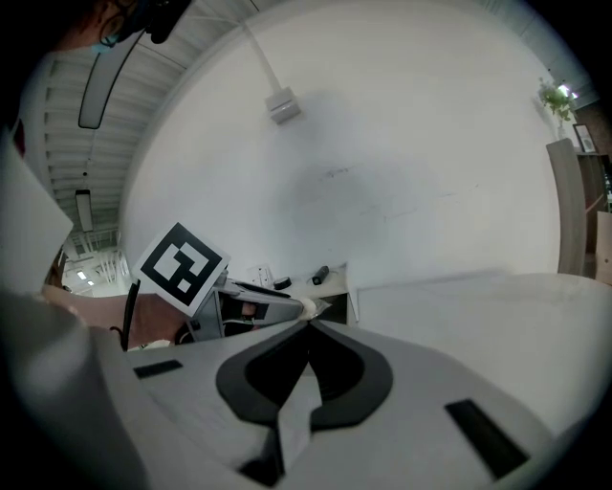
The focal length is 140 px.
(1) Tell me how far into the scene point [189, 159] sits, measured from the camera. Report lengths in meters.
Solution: 0.490 meters
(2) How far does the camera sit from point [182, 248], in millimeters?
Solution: 96 millimeters
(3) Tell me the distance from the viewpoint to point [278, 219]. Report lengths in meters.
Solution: 0.407 meters
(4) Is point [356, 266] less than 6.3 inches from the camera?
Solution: no
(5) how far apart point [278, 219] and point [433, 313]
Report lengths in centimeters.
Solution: 41.8 centimeters
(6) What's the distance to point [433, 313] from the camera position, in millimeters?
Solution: 188 millimeters
